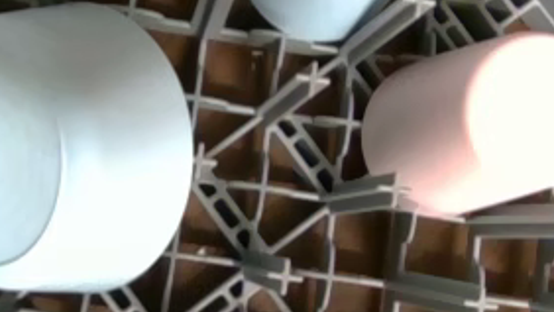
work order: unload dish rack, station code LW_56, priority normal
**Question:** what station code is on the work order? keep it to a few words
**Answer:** LW_56

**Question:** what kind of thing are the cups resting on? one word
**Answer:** rack

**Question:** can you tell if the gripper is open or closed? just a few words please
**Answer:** can't tell, no gripper clearly visible

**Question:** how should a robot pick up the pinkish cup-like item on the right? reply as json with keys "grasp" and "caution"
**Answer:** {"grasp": "grip gently around the sides", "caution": "avoid catching the grey rack prongs"}

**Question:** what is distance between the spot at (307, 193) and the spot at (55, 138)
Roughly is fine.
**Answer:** approx. 15 cm

